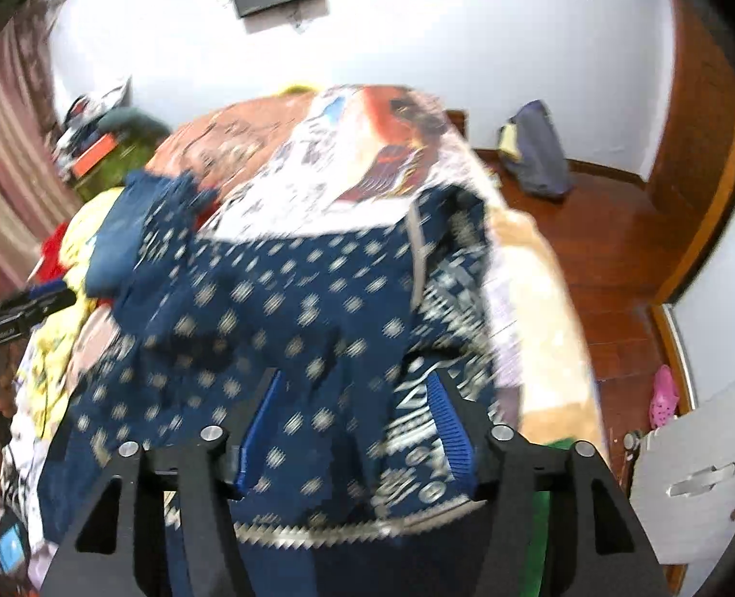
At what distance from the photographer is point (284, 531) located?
0.405 feet

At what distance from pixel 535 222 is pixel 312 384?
1233 millimetres

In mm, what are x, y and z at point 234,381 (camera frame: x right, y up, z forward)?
(-98, -62, 200)

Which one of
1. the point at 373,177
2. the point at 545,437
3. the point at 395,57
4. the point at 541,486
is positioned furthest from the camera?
the point at 395,57

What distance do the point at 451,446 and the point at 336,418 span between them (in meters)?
0.111

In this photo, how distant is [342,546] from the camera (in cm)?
12.5

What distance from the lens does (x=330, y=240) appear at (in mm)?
282

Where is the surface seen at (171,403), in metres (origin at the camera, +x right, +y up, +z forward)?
(-0.159, -0.086, 0.192)

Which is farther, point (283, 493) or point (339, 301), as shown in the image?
point (339, 301)

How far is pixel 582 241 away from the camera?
100.7cm

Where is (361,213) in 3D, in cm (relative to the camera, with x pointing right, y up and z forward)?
(-0.7, 10.2, 34.9)

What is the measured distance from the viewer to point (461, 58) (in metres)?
0.982

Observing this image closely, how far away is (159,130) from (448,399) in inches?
77.57

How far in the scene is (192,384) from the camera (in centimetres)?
19.8

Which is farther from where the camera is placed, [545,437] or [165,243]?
[165,243]

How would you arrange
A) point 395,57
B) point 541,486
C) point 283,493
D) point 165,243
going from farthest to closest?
point 395,57
point 165,243
point 283,493
point 541,486

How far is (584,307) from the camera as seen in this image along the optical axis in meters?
0.830

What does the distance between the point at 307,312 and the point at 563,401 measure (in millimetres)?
223

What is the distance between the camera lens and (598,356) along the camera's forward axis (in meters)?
0.716

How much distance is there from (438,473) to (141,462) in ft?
0.512

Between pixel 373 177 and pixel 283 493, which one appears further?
pixel 373 177

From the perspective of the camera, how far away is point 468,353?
203 millimetres

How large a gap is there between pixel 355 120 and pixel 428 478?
615 mm
